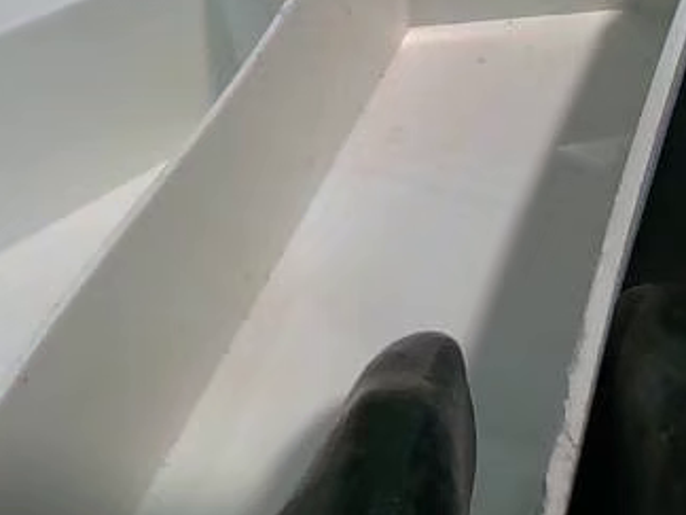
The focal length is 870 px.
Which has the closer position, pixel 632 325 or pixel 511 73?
pixel 632 325

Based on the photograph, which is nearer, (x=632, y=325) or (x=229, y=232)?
(x=632, y=325)

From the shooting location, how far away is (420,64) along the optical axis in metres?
0.173

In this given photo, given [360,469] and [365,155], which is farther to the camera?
[365,155]

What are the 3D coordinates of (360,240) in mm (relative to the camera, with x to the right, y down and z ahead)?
(3, -3, 148)

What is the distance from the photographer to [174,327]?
0.422 ft

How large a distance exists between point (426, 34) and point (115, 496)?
10.8cm

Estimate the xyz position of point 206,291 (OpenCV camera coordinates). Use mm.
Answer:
(-20, 5, 134)

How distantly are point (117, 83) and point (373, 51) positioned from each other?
4.8 centimetres

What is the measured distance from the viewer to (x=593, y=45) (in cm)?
16.5

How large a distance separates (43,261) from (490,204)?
0.076m

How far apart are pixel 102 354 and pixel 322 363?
0.032m

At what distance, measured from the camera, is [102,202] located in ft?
0.518

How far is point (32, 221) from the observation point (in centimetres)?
15.7

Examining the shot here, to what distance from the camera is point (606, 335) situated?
0.084 m

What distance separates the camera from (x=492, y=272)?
0.136 meters

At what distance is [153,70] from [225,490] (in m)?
0.078

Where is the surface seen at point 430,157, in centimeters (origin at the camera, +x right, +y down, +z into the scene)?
(1.6, -1.8, 15.7)

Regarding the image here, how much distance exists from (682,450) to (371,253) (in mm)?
85

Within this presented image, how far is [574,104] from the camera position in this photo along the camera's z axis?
157 mm

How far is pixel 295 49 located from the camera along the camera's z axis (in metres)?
0.148
